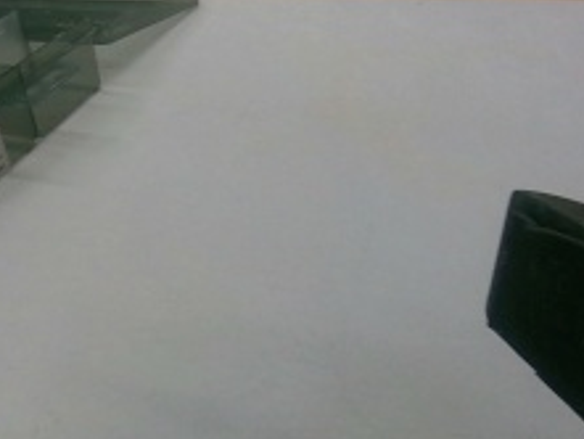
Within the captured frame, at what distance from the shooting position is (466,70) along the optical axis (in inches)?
12.28

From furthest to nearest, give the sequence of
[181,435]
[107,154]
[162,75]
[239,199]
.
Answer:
[162,75]
[107,154]
[239,199]
[181,435]

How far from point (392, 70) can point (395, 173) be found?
0.317 feet

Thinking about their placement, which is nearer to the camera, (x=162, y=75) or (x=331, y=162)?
(x=331, y=162)

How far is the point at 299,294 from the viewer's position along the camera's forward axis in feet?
0.62

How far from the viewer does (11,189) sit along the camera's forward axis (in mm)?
237

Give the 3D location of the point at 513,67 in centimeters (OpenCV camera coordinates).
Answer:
(10.8, -7.5, 30.9)

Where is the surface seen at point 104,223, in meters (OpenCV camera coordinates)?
(-0.073, 0.002, 0.216)

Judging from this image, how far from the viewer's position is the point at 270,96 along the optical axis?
0.30 metres

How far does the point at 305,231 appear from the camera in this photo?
0.689 ft

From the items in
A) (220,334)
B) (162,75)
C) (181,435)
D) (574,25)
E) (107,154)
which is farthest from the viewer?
(574,25)

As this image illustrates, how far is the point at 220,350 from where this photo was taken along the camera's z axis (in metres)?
0.17

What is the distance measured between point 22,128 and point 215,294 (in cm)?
13.6

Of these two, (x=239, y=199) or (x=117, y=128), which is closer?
(x=239, y=199)

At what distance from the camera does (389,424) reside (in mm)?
153

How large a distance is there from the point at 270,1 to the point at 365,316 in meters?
0.30

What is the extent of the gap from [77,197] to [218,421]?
0.12 m

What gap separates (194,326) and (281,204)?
0.218 ft

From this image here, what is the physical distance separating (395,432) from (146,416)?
65mm

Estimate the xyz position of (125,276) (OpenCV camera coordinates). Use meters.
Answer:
(-0.058, 0.020, 0.194)

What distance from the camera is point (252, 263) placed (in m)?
0.20

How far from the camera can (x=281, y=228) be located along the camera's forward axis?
212 mm

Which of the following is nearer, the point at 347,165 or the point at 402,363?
the point at 402,363
